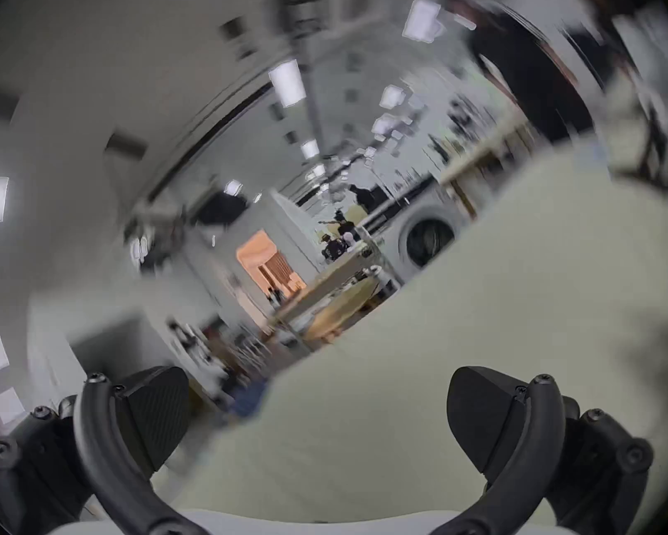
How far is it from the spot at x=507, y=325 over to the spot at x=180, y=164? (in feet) Roughly 15 feet.
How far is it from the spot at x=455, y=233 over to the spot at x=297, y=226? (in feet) Roughly 17 feet.
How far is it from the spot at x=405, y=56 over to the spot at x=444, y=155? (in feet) Roughly 10 feet.
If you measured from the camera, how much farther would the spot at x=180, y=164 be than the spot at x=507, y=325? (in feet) The spot at x=180, y=164 sits 10 feet further back.
